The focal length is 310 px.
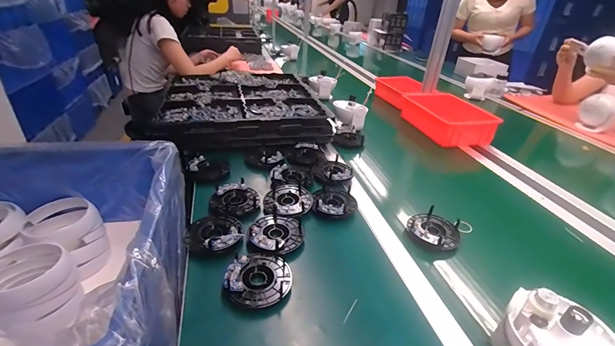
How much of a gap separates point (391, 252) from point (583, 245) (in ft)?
2.304

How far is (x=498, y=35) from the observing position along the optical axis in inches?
72.38

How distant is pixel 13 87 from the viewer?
1.827 m

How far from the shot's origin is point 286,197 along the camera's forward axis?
66.8cm

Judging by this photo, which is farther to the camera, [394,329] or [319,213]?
[319,213]

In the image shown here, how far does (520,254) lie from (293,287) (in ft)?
2.805

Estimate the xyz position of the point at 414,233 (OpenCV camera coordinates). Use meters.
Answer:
(0.206, 0.116, 0.603)

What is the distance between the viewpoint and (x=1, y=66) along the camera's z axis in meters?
1.615

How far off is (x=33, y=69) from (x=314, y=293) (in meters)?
2.255

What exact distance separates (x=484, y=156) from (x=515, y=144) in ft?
2.256

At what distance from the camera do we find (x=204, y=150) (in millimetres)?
813

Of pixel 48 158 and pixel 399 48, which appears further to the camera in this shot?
pixel 399 48

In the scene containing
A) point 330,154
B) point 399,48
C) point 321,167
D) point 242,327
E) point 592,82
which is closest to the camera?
point 242,327

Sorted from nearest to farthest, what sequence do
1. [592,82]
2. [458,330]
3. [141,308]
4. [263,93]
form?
[141,308], [458,330], [263,93], [592,82]

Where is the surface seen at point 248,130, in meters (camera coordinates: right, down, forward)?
(-0.162, -0.117, 0.855)

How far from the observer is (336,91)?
135.0cm

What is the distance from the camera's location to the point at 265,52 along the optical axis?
2.170 m

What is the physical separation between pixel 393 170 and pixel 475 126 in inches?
13.82

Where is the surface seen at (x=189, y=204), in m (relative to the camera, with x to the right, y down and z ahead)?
(-0.245, 0.064, 0.647)

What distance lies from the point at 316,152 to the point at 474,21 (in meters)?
1.746

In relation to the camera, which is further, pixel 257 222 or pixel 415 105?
pixel 415 105

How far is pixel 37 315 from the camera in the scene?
455 mm

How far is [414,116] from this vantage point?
111.9 cm
